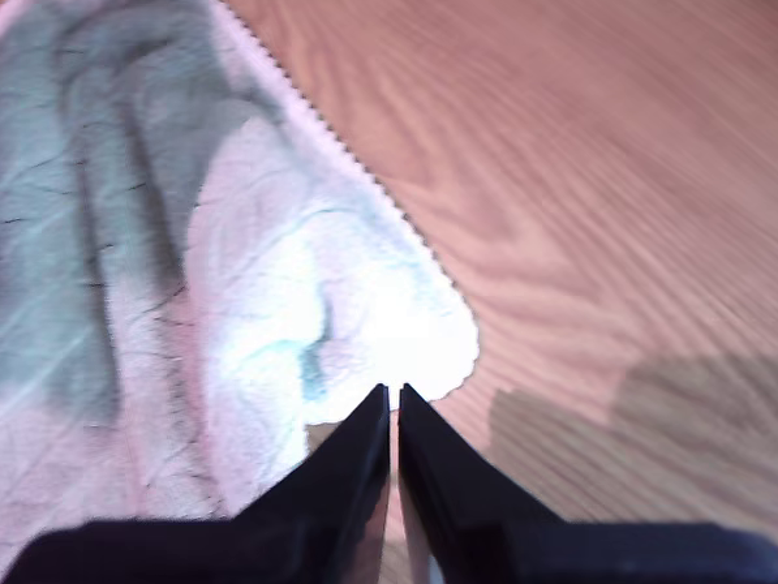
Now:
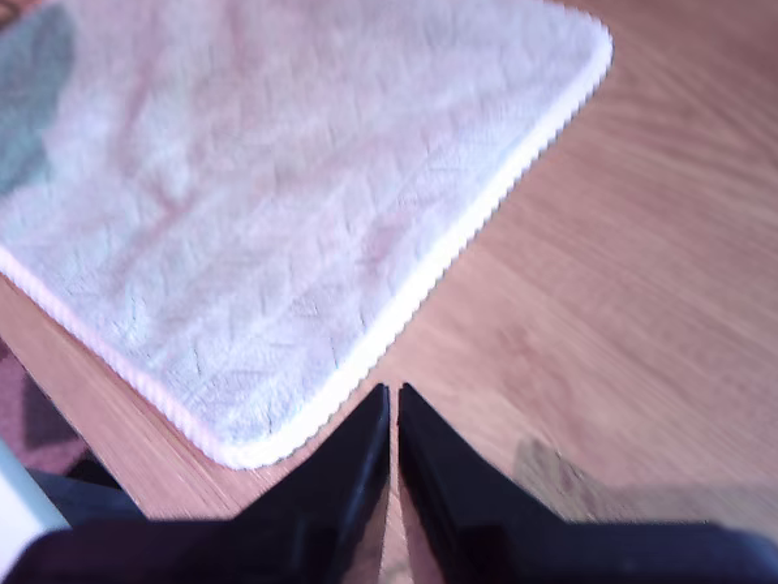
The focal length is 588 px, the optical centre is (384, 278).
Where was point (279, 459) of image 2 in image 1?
out of view
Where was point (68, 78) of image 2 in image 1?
out of view
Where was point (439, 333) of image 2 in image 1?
out of view
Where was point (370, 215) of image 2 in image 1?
hidden
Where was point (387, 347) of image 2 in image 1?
out of view
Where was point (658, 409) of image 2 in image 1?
out of view
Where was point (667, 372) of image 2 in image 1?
out of view
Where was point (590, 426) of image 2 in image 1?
out of view
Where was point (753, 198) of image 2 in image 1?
out of view
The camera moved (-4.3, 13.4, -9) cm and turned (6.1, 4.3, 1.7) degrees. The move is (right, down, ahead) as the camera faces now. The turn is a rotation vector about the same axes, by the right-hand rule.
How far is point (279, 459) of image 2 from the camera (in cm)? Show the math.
Match in image 1: out of view, so can't triangulate
Estimated depth ≈ 23.5 cm
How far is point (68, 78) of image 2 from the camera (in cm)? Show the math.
Match in image 1: out of view, so can't triangulate
Estimated depth ≈ 31.8 cm
